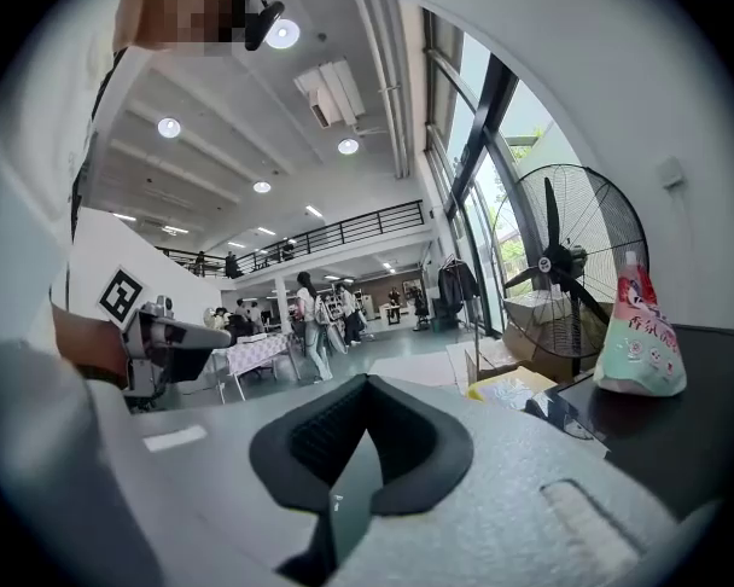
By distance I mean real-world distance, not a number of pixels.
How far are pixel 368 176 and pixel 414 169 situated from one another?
1271 millimetres

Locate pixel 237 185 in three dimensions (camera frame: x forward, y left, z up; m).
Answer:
(4.237, 3.765, 3.080)

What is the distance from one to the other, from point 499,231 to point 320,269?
15.428ft

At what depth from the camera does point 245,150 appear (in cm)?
328.8

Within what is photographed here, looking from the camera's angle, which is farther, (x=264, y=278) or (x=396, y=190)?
(x=264, y=278)

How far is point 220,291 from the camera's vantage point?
15.558 feet

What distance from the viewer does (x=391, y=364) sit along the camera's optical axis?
2.612 m

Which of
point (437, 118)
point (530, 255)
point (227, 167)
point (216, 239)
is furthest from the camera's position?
point (216, 239)

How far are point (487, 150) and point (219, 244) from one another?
7596 millimetres

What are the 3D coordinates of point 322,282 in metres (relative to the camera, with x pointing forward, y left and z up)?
(5.685, 1.374, 0.355)

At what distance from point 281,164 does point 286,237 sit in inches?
86.88

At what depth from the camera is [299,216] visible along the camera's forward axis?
17.003 feet

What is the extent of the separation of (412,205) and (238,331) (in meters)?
4.929

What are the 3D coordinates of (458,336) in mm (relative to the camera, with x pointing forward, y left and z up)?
(3013, -1587, -759)

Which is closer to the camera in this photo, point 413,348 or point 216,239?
point 413,348

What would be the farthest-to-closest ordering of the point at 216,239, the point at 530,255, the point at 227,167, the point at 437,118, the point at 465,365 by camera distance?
the point at 216,239
the point at 227,167
the point at 437,118
the point at 465,365
the point at 530,255

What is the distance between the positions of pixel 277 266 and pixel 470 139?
552.6cm

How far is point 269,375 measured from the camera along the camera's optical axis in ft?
9.678

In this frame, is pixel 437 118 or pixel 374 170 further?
pixel 374 170

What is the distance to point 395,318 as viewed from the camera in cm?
516.1

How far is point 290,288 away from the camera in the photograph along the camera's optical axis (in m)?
5.739

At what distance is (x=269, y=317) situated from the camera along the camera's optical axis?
570.7 cm

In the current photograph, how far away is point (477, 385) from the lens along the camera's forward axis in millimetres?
732
